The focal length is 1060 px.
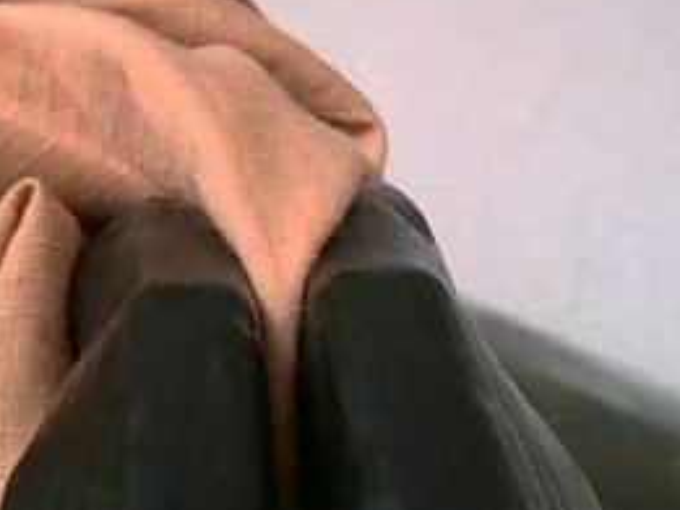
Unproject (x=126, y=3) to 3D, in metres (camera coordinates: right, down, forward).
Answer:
(-0.022, -0.026, 0.104)

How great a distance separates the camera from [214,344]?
66 millimetres

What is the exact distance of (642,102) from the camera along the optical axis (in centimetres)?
49.4

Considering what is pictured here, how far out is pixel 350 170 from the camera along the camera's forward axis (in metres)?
0.087

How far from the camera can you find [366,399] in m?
0.065

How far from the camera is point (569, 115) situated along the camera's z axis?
50.7 centimetres

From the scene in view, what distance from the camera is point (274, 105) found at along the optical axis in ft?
0.313

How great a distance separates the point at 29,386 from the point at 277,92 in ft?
0.125

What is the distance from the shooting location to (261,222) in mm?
80

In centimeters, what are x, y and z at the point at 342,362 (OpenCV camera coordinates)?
(0.0, 0.7, 6.8)

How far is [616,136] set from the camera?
498 millimetres

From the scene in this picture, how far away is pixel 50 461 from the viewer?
6.1 centimetres

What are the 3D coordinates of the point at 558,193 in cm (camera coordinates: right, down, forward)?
(10.0, -2.9, 50.5)
